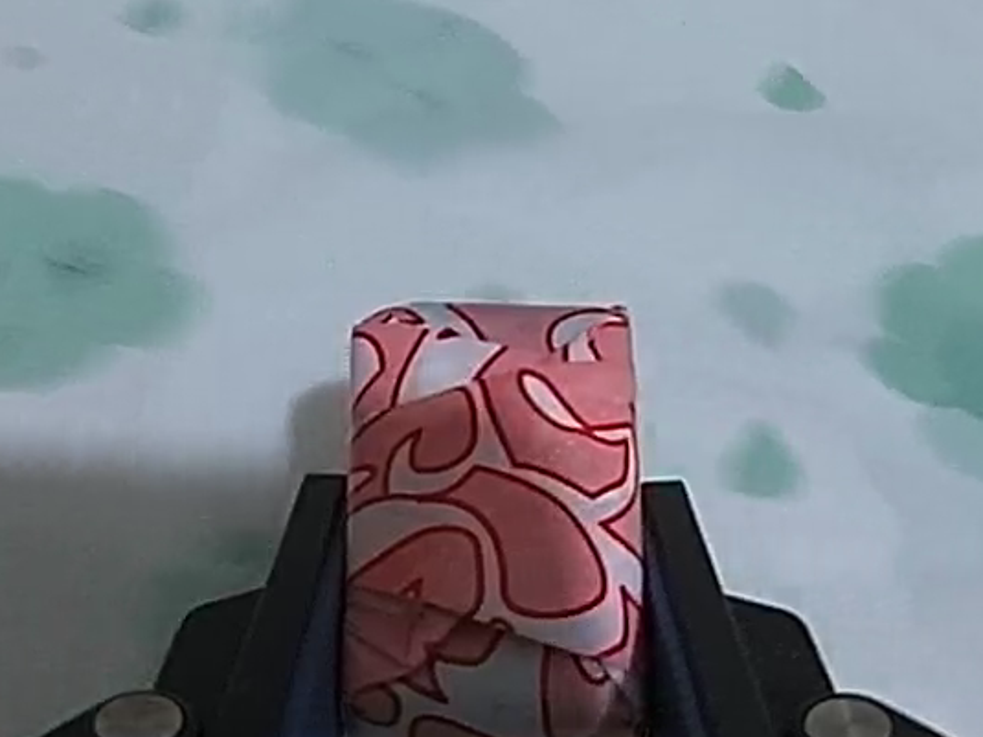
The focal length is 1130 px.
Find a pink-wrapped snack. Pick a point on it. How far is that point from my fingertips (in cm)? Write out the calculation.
Where the fingertips would meet: pixel (495, 521), depth ~ 12.9 cm
Pink-wrapped snack: pixel (493, 467), depth ~ 10.8 cm
Forward = object depth - fingertip depth = 10.8 - 12.9 = -2.1 cm
Right of the fingertips ~ 0.0 cm
Down from the fingertips ~ -1.1 cm
Straight-line distance = sqrt(forward**2 + right**2 + down**2) = sqrt((-2.1)**2 + 0.0**2 + (-1.1)**2) = 2.4 cm
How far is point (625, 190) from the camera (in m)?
0.205
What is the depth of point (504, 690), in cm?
9.9
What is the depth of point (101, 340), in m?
0.181
